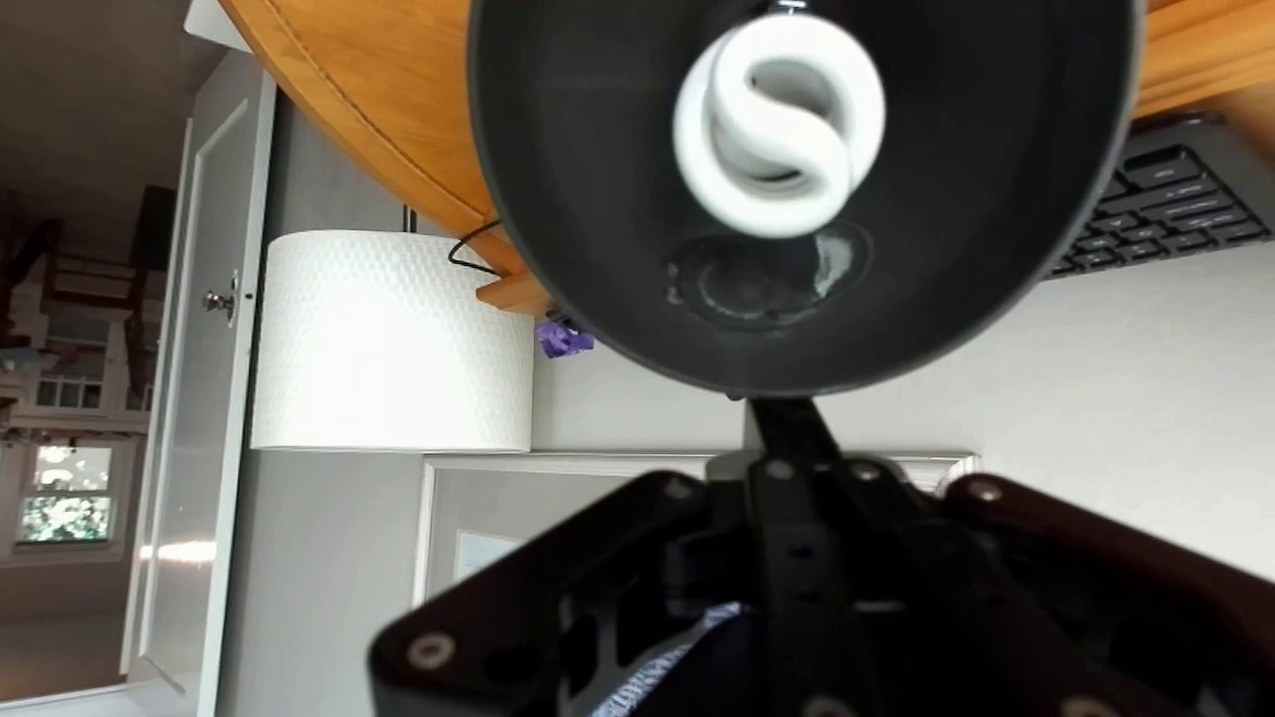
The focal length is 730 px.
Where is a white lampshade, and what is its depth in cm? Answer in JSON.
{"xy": [391, 357], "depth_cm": 76.7}
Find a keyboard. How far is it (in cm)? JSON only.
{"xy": [1188, 195], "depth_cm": 29.2}
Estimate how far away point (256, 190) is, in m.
2.133
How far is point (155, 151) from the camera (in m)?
3.403
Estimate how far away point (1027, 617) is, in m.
0.085
